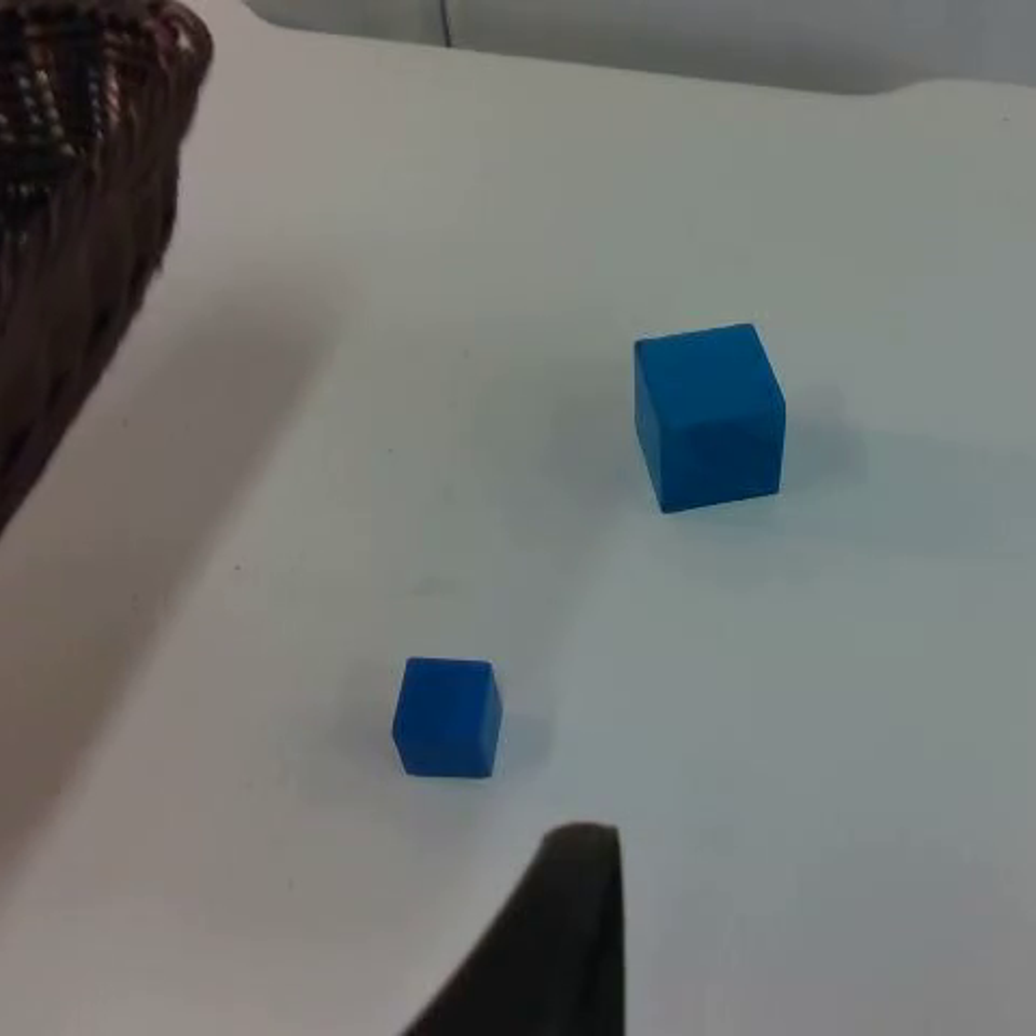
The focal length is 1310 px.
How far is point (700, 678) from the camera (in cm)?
47.1
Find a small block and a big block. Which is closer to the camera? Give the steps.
Small block: pixel (445, 719), depth: about 42.7 cm
Big block: pixel (711, 415), depth: about 48.7 cm
Comparison: 42.7 < 48.7
Closer: small block
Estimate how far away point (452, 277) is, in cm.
62.0
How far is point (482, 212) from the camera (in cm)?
65.4
